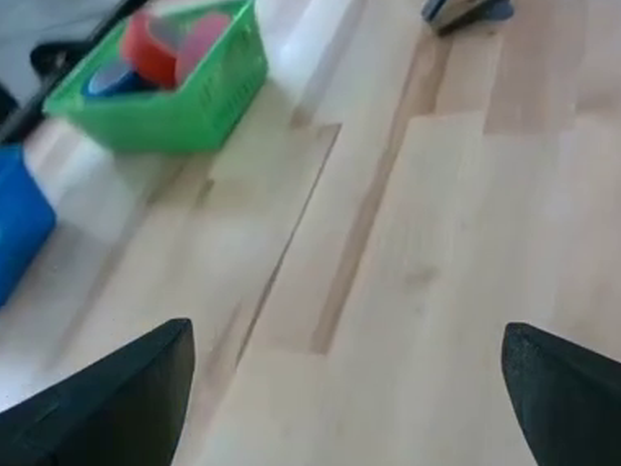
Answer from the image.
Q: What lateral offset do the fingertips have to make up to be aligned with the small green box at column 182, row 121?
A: 9.0 centimeters to the left.
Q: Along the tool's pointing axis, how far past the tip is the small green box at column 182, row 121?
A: About 26.3 centimeters.
